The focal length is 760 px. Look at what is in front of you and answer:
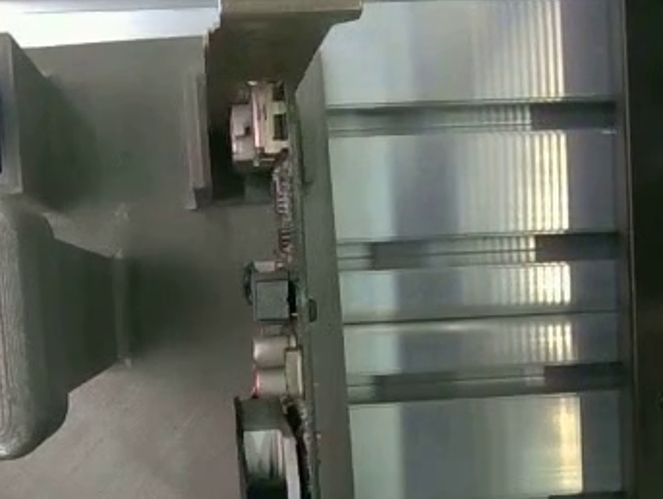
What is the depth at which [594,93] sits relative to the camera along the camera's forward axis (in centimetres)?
24.0

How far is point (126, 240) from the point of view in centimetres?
21.5

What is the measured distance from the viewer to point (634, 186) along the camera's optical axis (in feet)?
0.731

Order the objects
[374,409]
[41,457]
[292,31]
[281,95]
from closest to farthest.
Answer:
[292,31], [281,95], [41,457], [374,409]

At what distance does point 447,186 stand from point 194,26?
8.9 centimetres

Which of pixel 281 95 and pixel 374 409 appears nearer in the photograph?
pixel 281 95

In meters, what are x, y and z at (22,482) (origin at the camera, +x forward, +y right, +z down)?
(0.206, -0.089, 0.067)

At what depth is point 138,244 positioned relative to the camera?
21.5 cm

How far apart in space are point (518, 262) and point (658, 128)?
52 mm

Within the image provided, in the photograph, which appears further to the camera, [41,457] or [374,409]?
[374,409]

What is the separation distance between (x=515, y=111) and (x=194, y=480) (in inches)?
5.70

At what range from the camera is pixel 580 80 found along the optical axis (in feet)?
0.787

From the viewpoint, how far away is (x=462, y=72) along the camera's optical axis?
236 mm

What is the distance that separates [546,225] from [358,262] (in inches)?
2.26

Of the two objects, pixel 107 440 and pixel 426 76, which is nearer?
pixel 107 440

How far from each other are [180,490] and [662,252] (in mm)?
152

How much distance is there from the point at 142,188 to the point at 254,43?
11.3 centimetres

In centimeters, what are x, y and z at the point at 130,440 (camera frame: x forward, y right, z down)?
(21.2, -5.8, 5.5)

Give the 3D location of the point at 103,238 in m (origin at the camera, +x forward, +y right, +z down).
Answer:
(0.214, -0.065, -0.003)

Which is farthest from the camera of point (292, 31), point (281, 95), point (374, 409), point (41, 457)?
point (374, 409)

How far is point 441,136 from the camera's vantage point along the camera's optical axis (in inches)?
9.23

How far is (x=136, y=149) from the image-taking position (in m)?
0.217

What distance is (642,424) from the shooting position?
222mm
